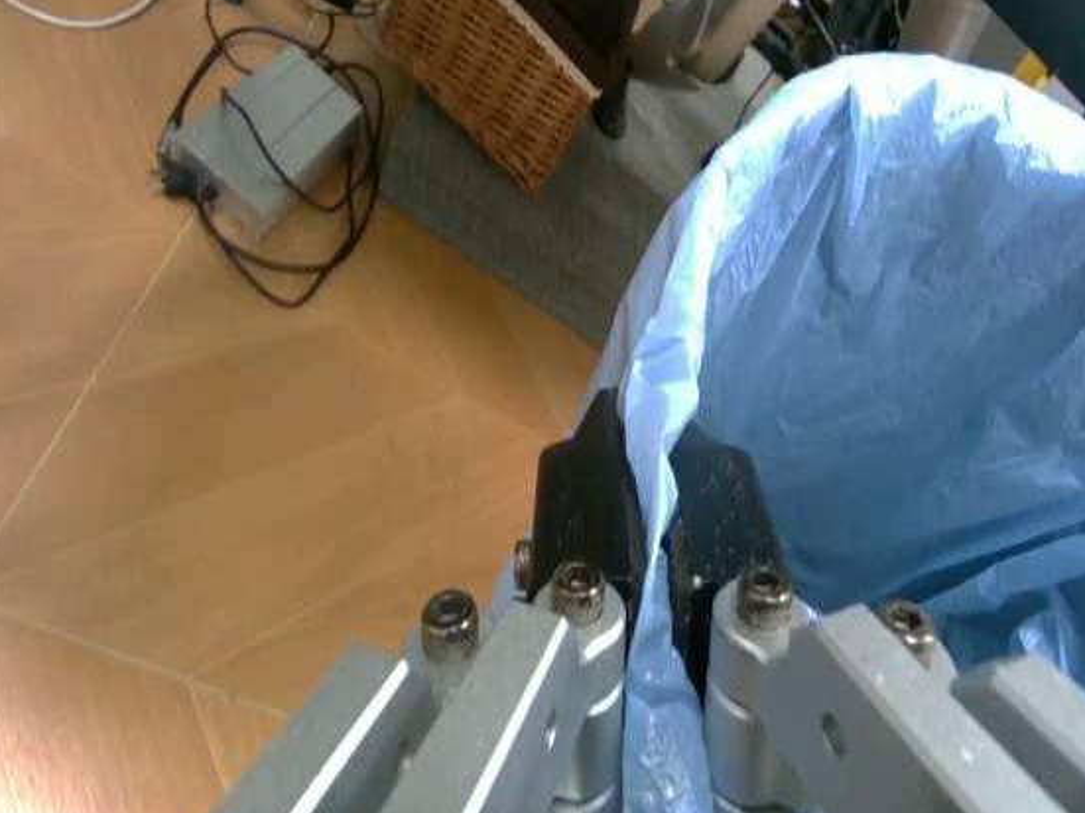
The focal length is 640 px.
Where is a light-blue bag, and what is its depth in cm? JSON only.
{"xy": [926, 292], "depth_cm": 17.2}
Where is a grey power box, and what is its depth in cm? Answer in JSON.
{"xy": [304, 115], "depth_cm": 92.8}
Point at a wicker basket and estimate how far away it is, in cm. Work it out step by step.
Position in the image: (493, 69)
Edges: (439, 104), (526, 16)
Apparent size = sqrt((526 - 439)^2 + (104 - 16)^2) = 124 px
Physical size ≈ 17.9 cm
Depth = focal length * physical size / apparent size = 640 * 17.9 / 124 = 92.4 cm
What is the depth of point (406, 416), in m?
0.88
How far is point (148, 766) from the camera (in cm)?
59.5
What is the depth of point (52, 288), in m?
0.72
